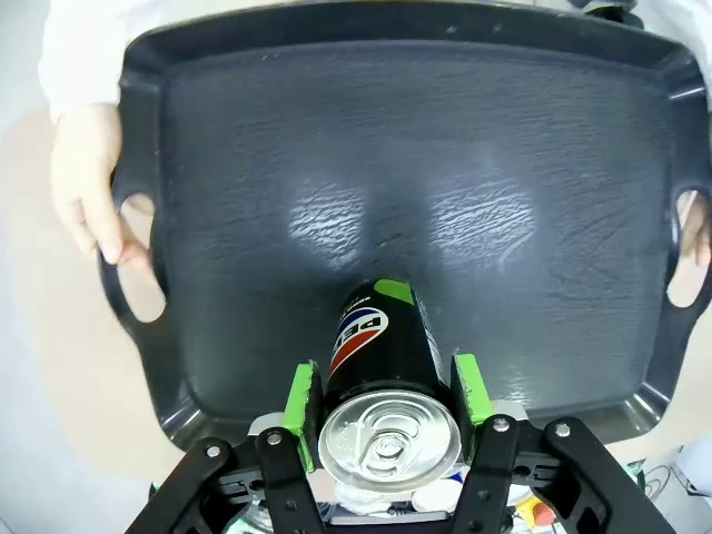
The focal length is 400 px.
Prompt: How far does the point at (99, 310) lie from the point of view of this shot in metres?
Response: 0.466 meters

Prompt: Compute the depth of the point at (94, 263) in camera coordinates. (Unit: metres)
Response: 0.447 meters

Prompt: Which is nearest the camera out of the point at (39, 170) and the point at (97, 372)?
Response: the point at (39, 170)

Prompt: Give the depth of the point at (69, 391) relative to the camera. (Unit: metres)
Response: 0.508 meters

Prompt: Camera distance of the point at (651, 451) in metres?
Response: 0.494 meters

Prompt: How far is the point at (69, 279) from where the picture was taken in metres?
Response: 0.455 meters

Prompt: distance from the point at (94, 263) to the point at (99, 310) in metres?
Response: 0.067 meters

